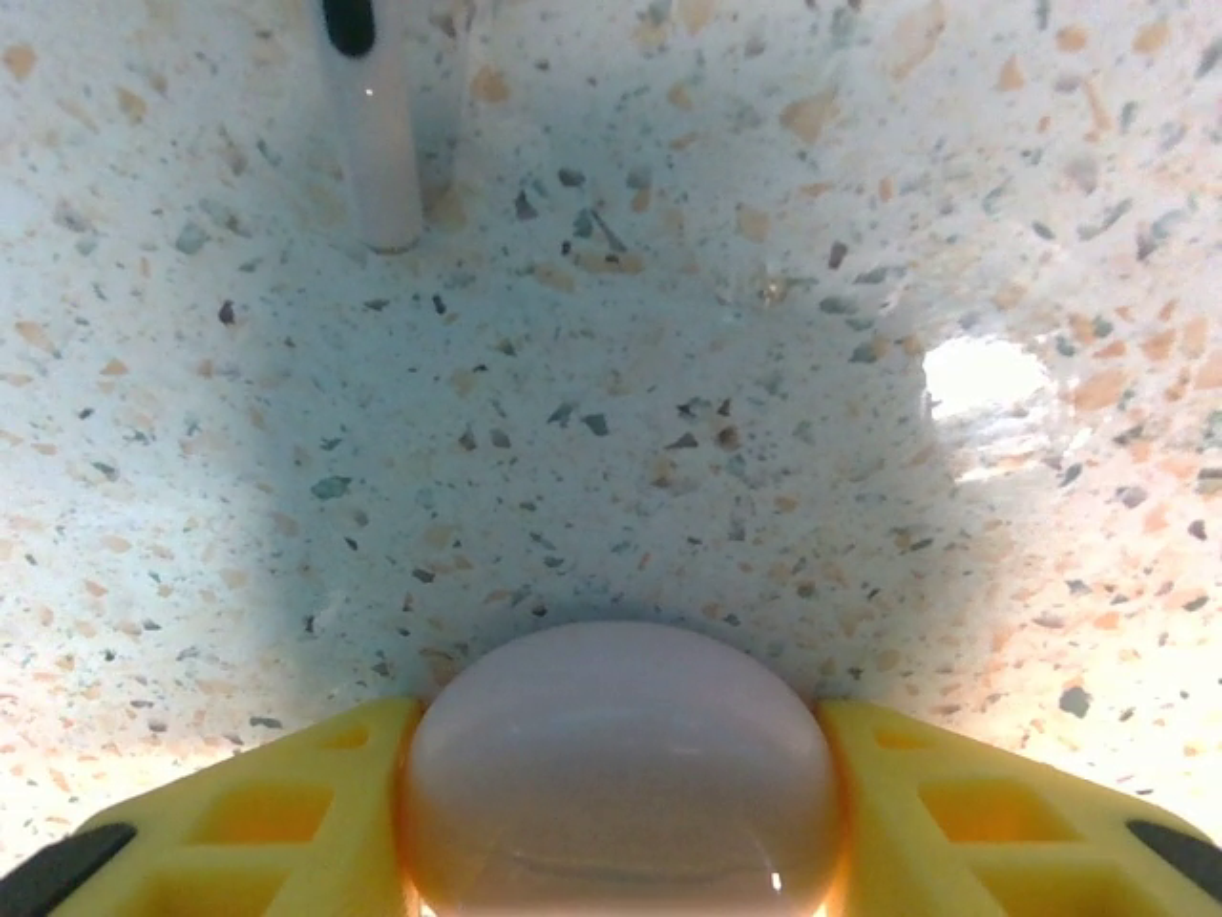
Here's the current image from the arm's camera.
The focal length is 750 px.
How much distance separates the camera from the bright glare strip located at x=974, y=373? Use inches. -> Roughly 3 in.
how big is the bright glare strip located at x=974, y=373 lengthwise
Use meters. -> Roughly 0.01 m.
